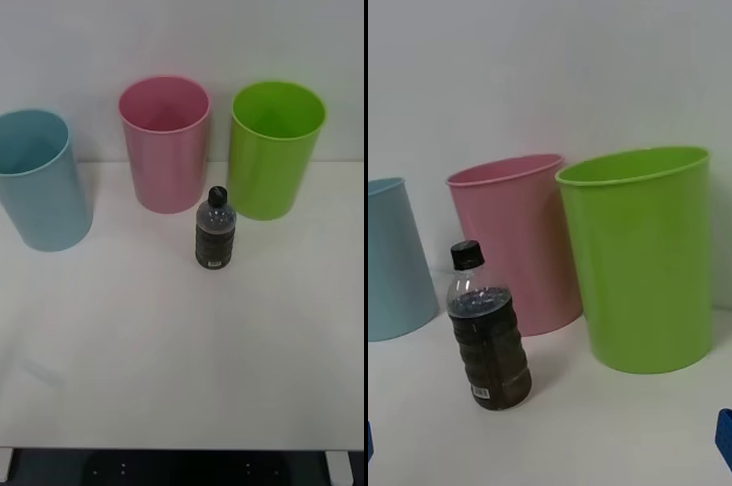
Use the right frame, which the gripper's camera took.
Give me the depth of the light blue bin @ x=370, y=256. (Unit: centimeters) 66.6 cm
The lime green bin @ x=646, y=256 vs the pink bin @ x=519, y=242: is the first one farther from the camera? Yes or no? No
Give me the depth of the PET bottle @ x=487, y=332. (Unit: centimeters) 45.8 cm
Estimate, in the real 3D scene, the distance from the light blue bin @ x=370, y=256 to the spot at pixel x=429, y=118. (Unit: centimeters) 27.7 cm
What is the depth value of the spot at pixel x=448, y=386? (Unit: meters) 0.554 m
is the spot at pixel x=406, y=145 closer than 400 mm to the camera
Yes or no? No
